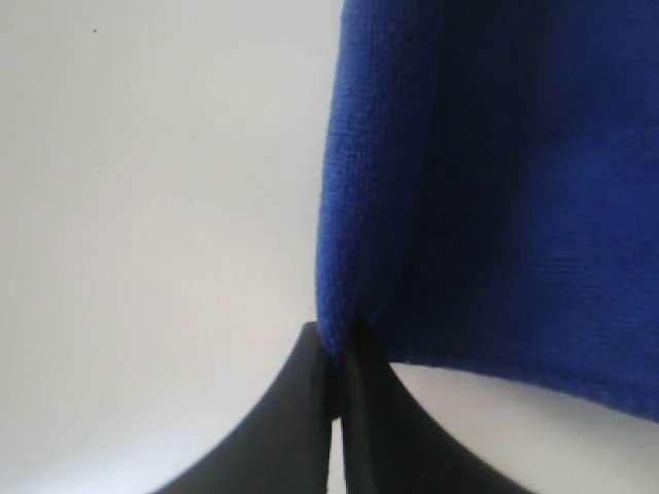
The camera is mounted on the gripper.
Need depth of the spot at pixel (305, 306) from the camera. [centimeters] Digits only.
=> 18
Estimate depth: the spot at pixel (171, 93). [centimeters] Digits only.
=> 22
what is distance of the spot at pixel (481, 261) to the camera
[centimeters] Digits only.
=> 15
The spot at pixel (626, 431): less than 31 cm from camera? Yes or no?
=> Yes
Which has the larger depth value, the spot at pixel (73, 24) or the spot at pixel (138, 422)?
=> spot at pixel (73, 24)
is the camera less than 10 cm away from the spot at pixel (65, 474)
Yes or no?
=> No
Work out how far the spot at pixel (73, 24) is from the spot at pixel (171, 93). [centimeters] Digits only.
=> 8
